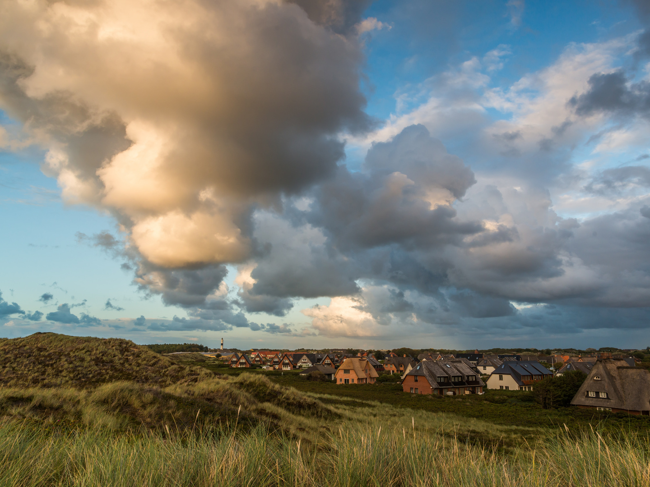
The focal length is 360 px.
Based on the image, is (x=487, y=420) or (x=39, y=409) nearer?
(x=39, y=409)

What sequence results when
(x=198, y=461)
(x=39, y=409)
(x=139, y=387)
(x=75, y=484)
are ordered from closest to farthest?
(x=75, y=484)
(x=198, y=461)
(x=39, y=409)
(x=139, y=387)

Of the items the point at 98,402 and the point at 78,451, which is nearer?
the point at 78,451

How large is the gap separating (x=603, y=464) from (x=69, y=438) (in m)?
11.2

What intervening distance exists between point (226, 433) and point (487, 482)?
29.2ft

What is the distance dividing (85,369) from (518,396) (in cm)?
5955

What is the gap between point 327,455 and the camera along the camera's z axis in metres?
6.48

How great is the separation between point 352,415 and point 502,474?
23.5 meters

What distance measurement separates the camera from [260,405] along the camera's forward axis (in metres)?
22.7

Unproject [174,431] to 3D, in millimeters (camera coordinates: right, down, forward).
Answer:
(-4645, 5832, 11352)

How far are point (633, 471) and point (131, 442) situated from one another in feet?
30.6

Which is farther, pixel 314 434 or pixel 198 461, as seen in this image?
pixel 314 434

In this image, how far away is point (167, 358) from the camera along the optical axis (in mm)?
34867

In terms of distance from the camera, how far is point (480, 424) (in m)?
31.8

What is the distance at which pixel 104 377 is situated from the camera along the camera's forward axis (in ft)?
90.2

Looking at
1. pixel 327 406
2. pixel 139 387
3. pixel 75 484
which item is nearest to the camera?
pixel 75 484

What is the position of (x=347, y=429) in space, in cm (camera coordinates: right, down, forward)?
(53, 431, 841)

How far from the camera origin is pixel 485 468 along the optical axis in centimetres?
539

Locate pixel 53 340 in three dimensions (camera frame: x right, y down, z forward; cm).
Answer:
(-2624, 948, 3575)

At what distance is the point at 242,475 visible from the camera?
17.1 ft

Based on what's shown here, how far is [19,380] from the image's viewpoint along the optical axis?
2604cm

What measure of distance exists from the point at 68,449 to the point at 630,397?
52955 mm

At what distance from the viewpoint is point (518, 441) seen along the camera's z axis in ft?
74.4
